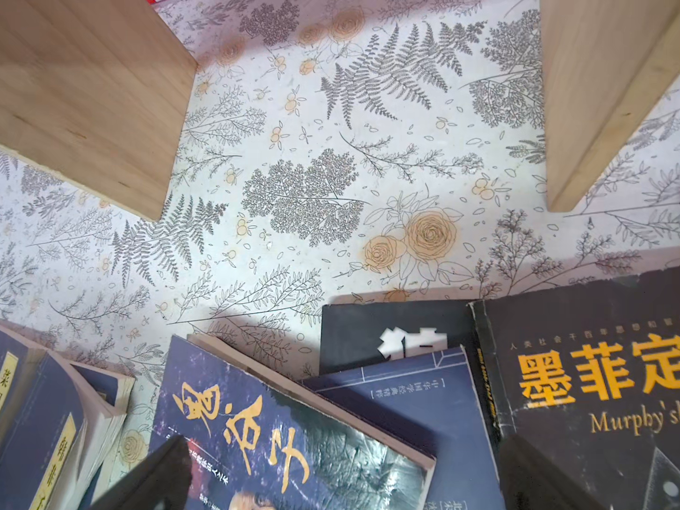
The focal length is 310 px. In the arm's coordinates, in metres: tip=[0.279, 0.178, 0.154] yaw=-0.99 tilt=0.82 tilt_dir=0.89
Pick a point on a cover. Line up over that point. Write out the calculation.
Cover: at (301, 488)
Spot straight below the gripper: (403, 418)
Error right in the picture ~ -0.063 m
Error up in the picture ~ -0.039 m
Picture right, in the arm's axes = (cos(yaw), sin(yaw)) = (cos(-0.99), sin(-0.99)) = (0.549, -0.836)
Picture up, in the arm's axes = (-sin(yaw), cos(yaw)) = (0.836, 0.549)
Move = error right * picture right + error up * picture up = -0.063 * (0.549, -0.836) + (-0.039) * (0.836, 0.549) = (-0.067, 0.031) m
Goal = tip + move = (0.279, 0.178) + (-0.067, 0.031) = (0.212, 0.209) m
Distance to move = sqrt((-0.067)**2 + 0.031**2) = 0.074 m
Lined up before the move (within 0.02 m)? 0.074 >= 0.02, so no
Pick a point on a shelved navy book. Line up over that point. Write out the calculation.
Shelved navy book: at (413, 396)
Spot straight below the gripper: (403, 418)
Error right in the picture ~ 0.008 m
Error up in the picture ~ 0.013 m
Picture right, in the arm's axes = (cos(yaw), sin(yaw)) = (cos(-0.99), sin(-0.99)) = (0.549, -0.836)
Picture up, in the arm's axes = (-sin(yaw), cos(yaw)) = (0.836, 0.549)
Move = error right * picture right + error up * picture up = 0.008 * (0.549, -0.836) + 0.013 * (0.836, 0.549) = (0.015, 0.000) m
Goal = tip + move = (0.279, 0.178) + (0.015, 0.000) = (0.294, 0.178) m
Distance to move = sqrt(0.015**2 + 0.000**2) = 0.015 m
Lined up before the move (within 0.02 m)? 0.015 < 0.02, so yes
